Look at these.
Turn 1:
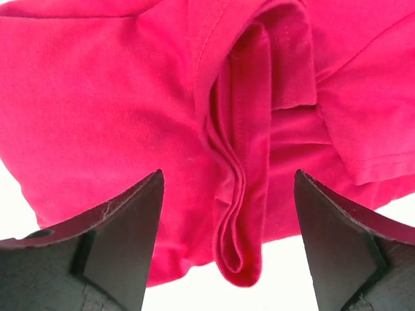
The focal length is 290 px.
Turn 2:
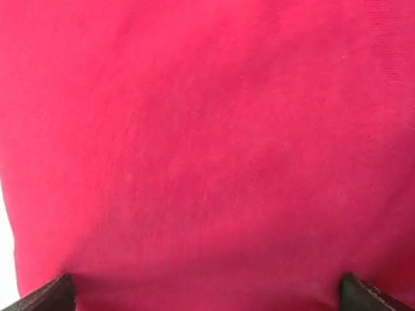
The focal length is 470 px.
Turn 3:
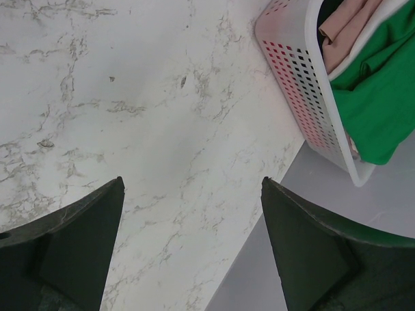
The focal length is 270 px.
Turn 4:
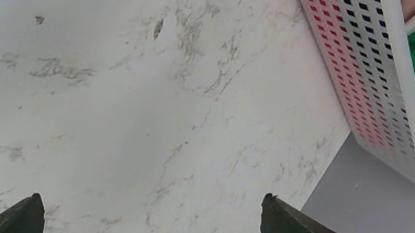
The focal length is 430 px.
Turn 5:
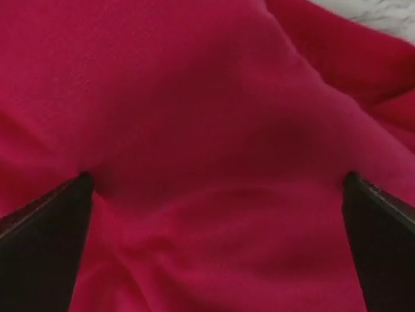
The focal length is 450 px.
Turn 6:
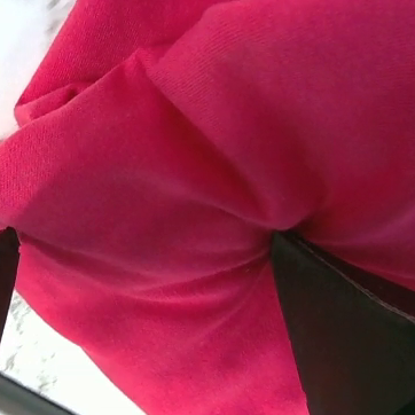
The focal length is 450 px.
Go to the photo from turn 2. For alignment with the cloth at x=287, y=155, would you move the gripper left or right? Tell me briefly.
Right for the cloth at x=287, y=155.
